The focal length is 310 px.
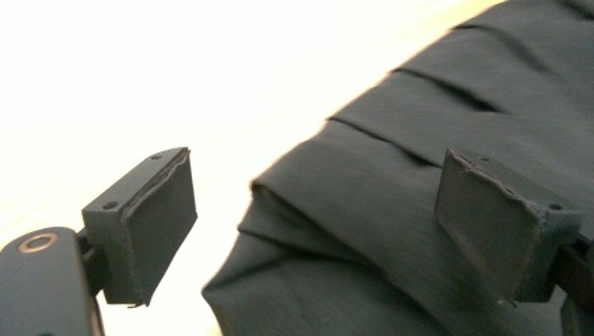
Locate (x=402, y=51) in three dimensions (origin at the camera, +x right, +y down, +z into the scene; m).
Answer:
(0.082, -0.091, 0.235)

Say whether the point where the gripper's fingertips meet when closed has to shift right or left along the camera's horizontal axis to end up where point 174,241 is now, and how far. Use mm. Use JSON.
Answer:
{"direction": "left", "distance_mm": 46}

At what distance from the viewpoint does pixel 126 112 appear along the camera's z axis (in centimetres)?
21.3

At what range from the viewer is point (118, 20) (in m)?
0.26

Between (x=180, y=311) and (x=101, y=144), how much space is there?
12.3cm

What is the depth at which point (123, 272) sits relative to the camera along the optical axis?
0.07 metres

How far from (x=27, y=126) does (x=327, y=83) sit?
212 millimetres

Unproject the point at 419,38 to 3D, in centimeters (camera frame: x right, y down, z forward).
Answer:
(9.7, -10.3, 24.1)

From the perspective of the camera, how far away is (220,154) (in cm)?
19.6

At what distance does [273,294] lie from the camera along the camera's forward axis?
0.388 ft

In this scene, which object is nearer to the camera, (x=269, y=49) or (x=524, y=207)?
(x=524, y=207)

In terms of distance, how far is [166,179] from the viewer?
8.5 centimetres

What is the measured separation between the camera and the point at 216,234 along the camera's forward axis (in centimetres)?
17.2

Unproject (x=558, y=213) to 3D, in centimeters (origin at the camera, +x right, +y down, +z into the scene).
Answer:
(5.6, 1.0, 6.5)

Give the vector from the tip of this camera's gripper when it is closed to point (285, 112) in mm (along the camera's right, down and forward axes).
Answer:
(-18, -40, 99)

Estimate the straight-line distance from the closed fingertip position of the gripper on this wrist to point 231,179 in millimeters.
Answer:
91

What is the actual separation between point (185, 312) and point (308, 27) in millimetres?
223

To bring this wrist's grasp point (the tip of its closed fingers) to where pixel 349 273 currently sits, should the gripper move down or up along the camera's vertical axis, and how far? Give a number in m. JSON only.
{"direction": "down", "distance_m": 0.040}

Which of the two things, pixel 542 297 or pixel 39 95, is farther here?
pixel 39 95

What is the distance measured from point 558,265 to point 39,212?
24.0 cm

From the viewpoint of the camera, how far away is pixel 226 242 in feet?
0.56

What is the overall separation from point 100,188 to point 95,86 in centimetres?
8.8

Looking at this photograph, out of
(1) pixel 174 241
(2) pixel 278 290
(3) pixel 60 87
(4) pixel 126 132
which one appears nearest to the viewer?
(1) pixel 174 241

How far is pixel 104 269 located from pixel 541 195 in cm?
10.4

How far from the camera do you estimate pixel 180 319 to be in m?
0.15

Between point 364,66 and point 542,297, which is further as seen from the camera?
point 364,66

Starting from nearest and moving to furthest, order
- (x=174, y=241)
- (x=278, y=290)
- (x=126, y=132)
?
(x=174, y=241) < (x=278, y=290) < (x=126, y=132)
